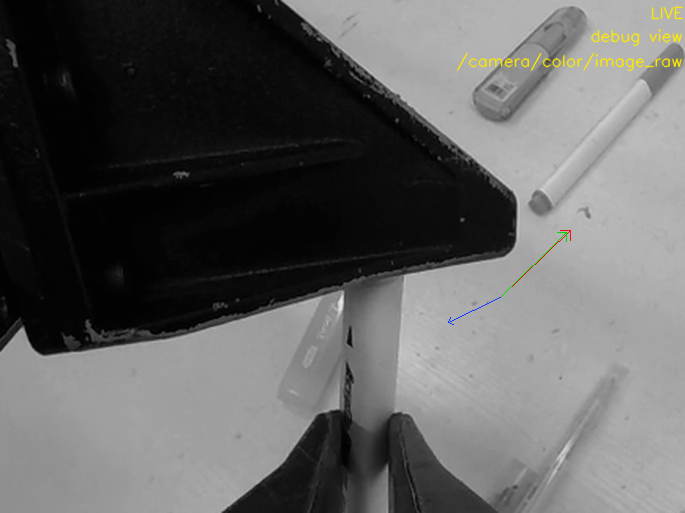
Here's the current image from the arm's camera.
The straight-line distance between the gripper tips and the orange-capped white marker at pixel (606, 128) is 0.261 meters.
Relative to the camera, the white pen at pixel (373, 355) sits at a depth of 0.133 meters.
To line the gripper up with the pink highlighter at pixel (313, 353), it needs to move 0.029 meters left.
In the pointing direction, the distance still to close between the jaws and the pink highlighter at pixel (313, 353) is 0.123 meters.
